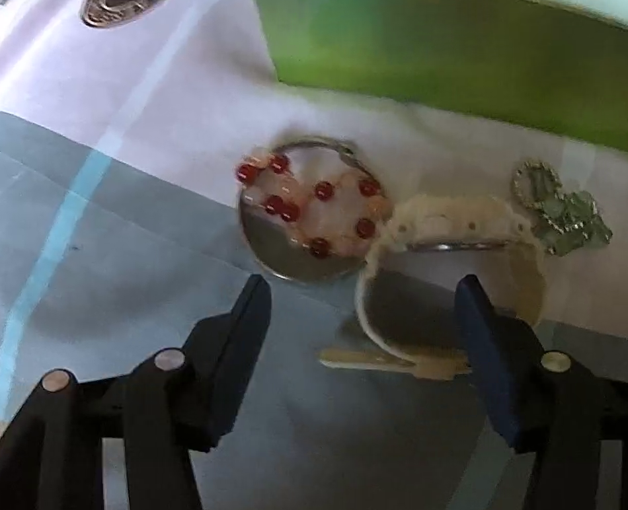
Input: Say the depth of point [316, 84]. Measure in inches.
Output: About 6.6 in.
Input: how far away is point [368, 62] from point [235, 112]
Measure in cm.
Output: Just about 6.5 cm.
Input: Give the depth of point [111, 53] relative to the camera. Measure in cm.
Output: Maybe 19.6 cm.
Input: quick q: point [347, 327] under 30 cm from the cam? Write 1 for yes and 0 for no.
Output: 1
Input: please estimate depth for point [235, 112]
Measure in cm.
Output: Roughly 17.3 cm.
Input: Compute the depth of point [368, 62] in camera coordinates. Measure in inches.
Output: Estimated at 5.7 in.
